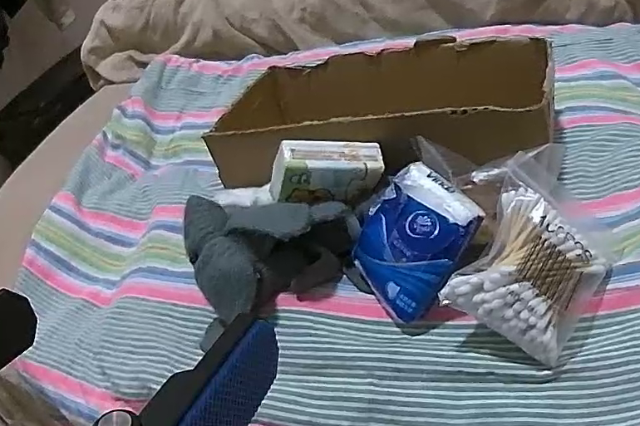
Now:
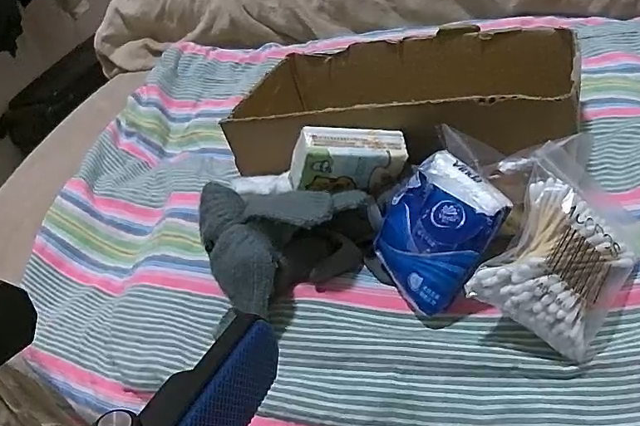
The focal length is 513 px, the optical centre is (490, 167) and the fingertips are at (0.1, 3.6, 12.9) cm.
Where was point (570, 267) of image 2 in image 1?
[541, 274]
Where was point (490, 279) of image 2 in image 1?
[463, 287]
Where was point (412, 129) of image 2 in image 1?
[388, 142]
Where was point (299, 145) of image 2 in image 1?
[278, 159]
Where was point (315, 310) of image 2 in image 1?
[296, 319]
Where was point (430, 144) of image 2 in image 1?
[406, 156]
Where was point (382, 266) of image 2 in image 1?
[361, 275]
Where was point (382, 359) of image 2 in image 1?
[362, 365]
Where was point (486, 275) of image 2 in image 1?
[459, 283]
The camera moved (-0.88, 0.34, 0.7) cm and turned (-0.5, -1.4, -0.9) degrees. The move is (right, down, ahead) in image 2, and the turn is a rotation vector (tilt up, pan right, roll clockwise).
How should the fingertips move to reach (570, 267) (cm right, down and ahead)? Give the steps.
Same point in image 1: (541, 274)
Lens distortion: too large to triangulate
Depth by eye ≈ 25.0 cm
Right of the camera ≈ 4.0 cm
Down from the camera ≈ 5.0 cm
Offset = (right, down, depth) − fingertips = (4.0, 5.0, 25.0) − (0.1, 3.6, 12.9) = (3.9, 1.4, 12.1) cm
Is that point where the fingertips would close? no
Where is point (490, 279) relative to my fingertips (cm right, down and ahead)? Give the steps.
Same point in image 1: (463, 287)
Lens distortion: too large to triangulate
Depth by eye ≈ 24.3 cm
Right of the camera = (x − centre x) × depth / focal length = (490 − 490) × 24.3 / 513 = 0.0 cm
Down from the camera = (y − centre y) × depth / focal length = (279 − 167) × 24.3 / 513 = 5.3 cm
Offset = (right, down, depth) − fingertips = (0.0, 5.3, 24.3) − (0.1, 3.6, 12.9) = (-0.1, 1.7, 11.4) cm
Is that point where the fingertips would close? no
